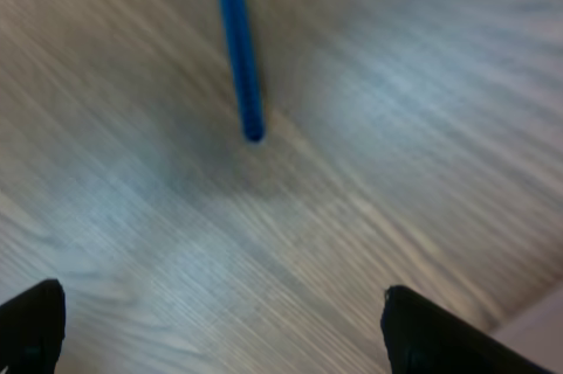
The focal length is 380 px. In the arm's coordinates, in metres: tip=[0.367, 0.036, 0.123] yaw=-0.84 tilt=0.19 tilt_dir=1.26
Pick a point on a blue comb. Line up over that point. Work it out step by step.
Blue comb: pixel (251, 115)
Going straight down, the gripper lands at: (248, 158)
Error right in the image ≈ 0.001 m
Error up in the image ≈ 0.026 m
Image right, in the arm's axes = (cos(yaw), sin(yaw)) = (cos(-0.84), sin(-0.84)) = (0.667, -0.745)
Image up, in the arm's axes = (-sin(yaw), cos(yaw)) = (0.745, 0.667)
Move = error right × image right + error up × image up = 0.001 × (0.667, -0.745) + 0.026 × (0.745, 0.667) = (0.020, 0.017) m
New position = tip + move = (0.367, 0.036) + (0.020, 0.017) = (0.387, 0.053) m
Length of the move = √(0.020² + 0.017²) = 0.026 m
Lined up to begin with (within 0.02 m)? 0.026 ≥ 0.02, so no
